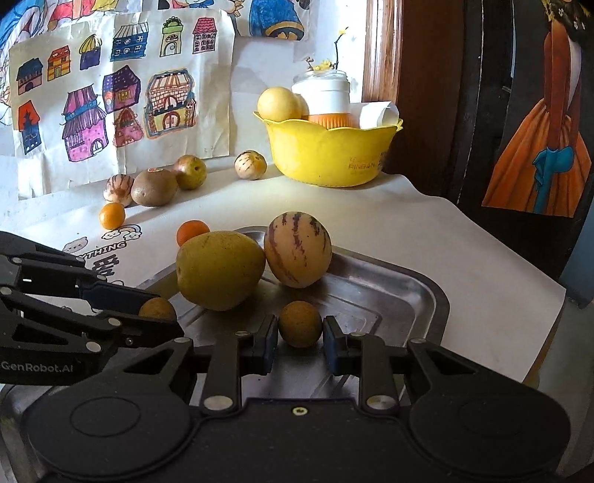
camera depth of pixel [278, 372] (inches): 6
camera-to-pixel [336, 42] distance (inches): 15
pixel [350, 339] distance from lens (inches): 4
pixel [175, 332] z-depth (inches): 6
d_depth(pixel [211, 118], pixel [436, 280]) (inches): 6
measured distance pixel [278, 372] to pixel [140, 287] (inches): 5
